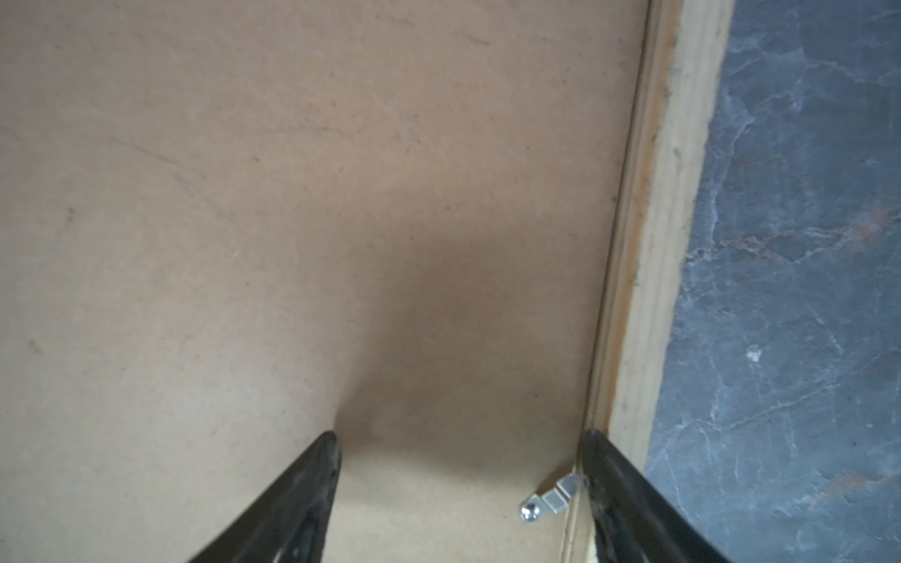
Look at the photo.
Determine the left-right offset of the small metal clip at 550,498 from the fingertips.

From here, 3.2 cm right.

